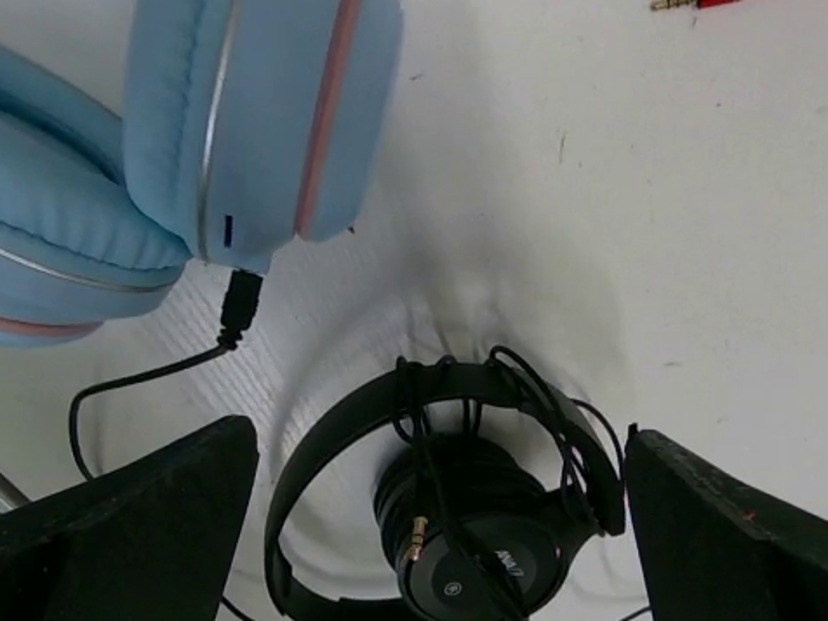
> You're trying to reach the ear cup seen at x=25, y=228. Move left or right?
left
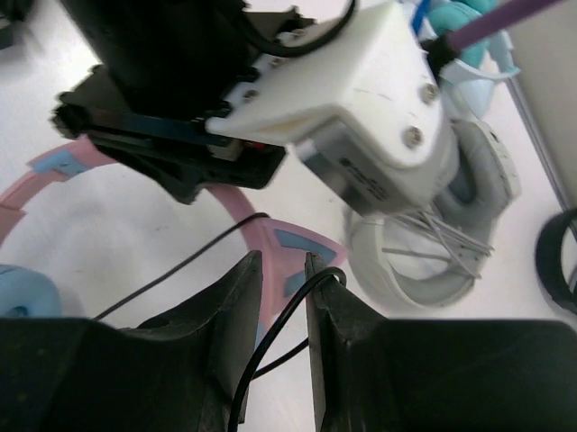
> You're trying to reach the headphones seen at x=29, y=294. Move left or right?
left
